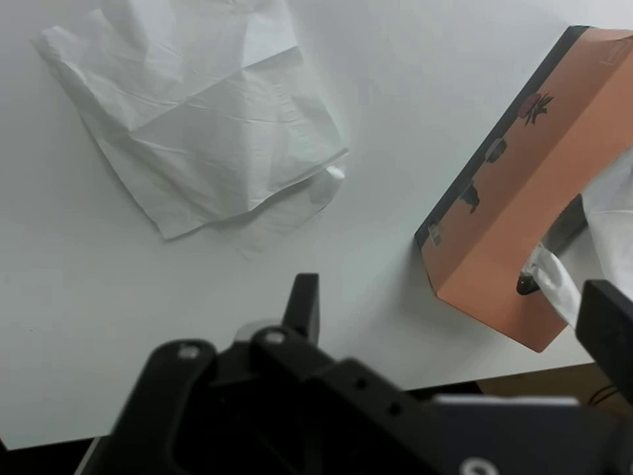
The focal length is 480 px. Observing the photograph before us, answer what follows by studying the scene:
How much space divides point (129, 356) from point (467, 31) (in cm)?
50.1

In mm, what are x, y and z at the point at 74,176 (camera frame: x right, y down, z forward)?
(-231, -59, 490)

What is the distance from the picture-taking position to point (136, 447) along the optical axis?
0.08 meters

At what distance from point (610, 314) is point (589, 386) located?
1.97 meters

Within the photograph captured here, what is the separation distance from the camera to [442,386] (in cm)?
60.3

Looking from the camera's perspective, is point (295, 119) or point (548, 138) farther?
point (295, 119)

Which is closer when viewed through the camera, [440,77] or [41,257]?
[440,77]

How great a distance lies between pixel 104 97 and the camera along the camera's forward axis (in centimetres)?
44.3

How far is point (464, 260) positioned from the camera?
14.61 inches

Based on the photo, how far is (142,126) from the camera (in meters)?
0.44

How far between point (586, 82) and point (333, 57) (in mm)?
209

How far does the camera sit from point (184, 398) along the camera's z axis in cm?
9.6

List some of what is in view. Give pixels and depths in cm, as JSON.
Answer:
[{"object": "matte white table", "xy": [100, 330], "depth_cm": 56.7}]

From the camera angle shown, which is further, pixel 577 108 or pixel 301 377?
pixel 577 108

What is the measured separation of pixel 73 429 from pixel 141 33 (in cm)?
48.9

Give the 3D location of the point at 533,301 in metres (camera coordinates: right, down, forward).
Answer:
(0.178, 0.052, 0.383)

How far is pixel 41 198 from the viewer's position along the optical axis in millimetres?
501

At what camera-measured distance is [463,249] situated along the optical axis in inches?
14.97
